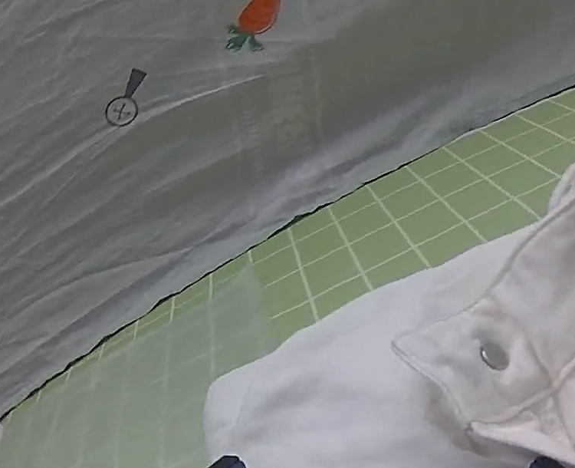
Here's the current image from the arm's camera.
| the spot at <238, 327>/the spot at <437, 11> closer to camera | The spot at <238, 327>. |
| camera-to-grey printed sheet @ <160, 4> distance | 44 cm. |
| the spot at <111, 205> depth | 50 cm. |
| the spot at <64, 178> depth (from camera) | 48 cm. |
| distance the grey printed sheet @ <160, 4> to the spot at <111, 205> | 18 cm. |
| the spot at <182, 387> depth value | 36 cm. |
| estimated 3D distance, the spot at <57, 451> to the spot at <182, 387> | 12 cm. |
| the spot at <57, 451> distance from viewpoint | 38 cm. |
